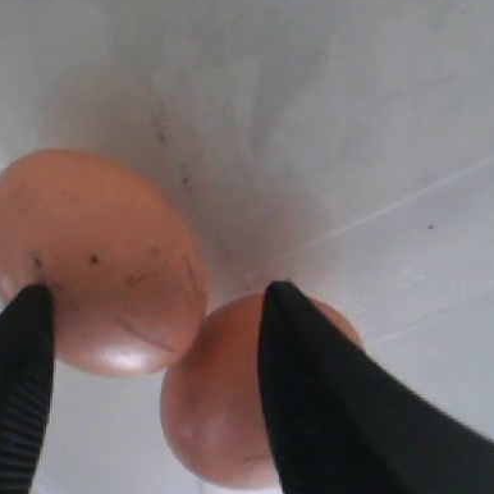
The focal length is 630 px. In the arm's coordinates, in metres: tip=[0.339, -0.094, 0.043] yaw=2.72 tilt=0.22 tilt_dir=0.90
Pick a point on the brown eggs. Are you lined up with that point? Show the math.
Brown eggs: pixel (91, 259)
Going straight down, the gripper lands at: (156, 328)
Offset right in the image ≈ -0.012 m
Offset up in the image ≈ 0.013 m
Image right, in the arm's axes = (cos(yaw), sin(yaw)) = (cos(2.72), sin(2.72)) = (-0.912, 0.409)
Image up, in the arm's axes = (-sin(yaw), cos(yaw)) = (-0.409, -0.912)
Move = offset right · image right + offset up · image up = -0.012 · (-0.912, 0.409) + 0.013 · (-0.409, -0.912) = (0.006, -0.017) m
New position = tip + move = (0.339, -0.094) + (0.006, -0.017) = (0.345, -0.111) m
Distance to move = √(0.006² + (-0.017)²) = 0.018 m
Lined up (within 0.02 m)? 0.018 < 0.02, so yes
